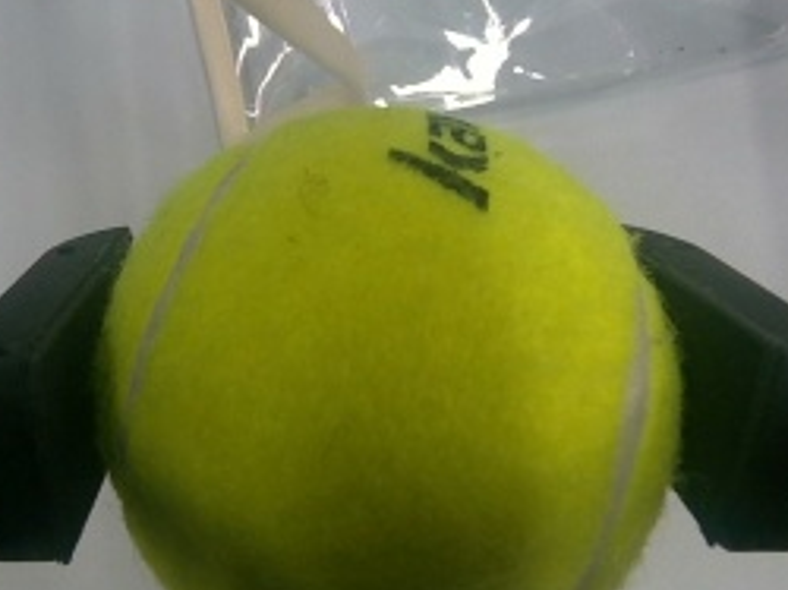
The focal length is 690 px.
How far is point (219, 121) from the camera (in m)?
0.234
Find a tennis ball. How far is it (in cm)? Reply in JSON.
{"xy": [389, 424], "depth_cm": 6.2}
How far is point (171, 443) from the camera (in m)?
0.068
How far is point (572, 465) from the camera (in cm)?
6.4
